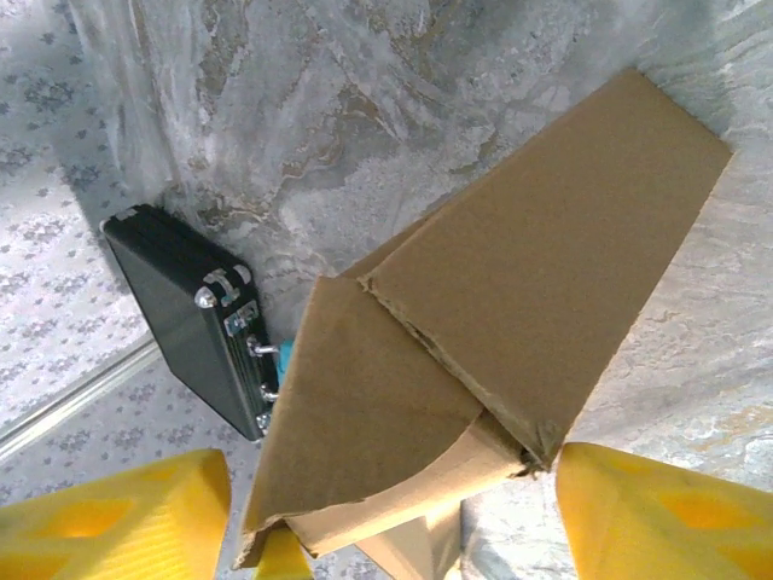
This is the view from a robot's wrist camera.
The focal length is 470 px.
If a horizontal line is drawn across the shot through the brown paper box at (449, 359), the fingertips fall below it.
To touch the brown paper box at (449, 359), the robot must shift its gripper 1.1 cm right, 1.9 cm up and 1.0 cm forward.
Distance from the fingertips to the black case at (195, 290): 42.4 cm.
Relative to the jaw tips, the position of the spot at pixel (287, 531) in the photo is lower.
